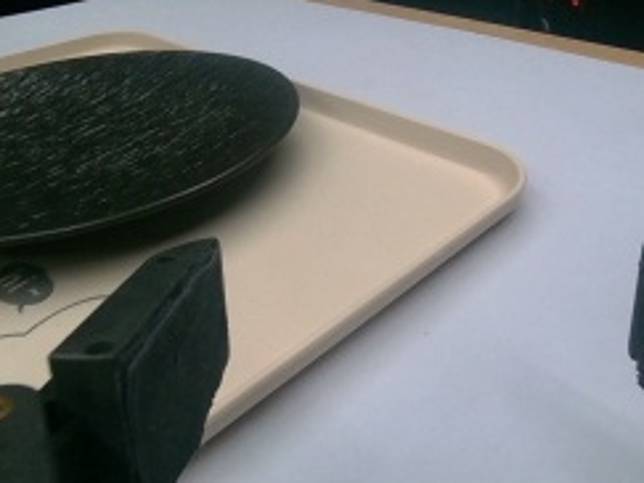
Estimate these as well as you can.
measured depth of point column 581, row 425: 5.8 in
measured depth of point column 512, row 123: 12.0 in
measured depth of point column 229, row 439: 6.2 in
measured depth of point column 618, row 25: 62.5 in
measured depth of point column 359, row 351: 7.1 in
